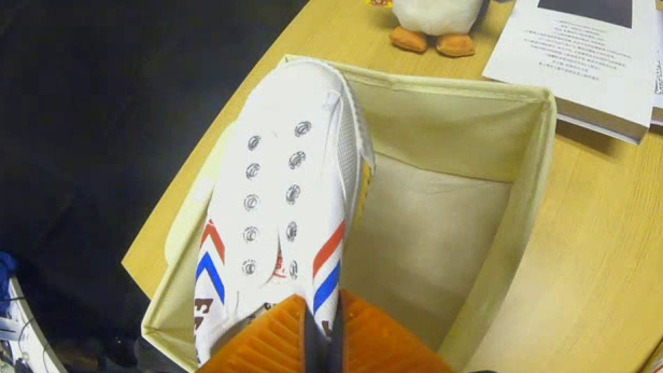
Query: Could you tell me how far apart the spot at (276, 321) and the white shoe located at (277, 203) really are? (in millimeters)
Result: 55 millimetres.
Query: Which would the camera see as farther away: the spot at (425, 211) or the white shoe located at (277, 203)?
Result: The spot at (425, 211).
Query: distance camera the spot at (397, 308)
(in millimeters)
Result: 320 millimetres.
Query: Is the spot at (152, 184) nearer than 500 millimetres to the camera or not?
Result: No.
